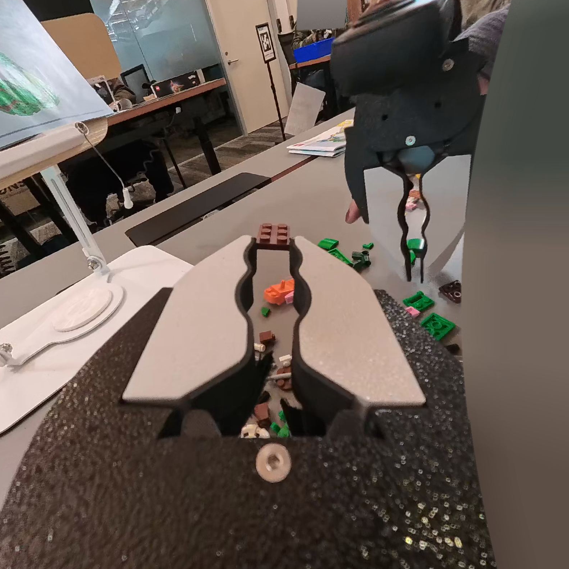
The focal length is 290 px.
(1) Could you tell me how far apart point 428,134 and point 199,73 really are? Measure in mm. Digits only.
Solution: 2002
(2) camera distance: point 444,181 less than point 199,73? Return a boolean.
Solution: true
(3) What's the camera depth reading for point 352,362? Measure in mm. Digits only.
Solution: 74
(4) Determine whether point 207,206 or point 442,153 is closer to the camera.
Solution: point 442,153
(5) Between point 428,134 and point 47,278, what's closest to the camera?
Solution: point 428,134
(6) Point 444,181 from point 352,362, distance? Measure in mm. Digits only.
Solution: 168
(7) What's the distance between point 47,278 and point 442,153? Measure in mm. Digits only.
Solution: 504
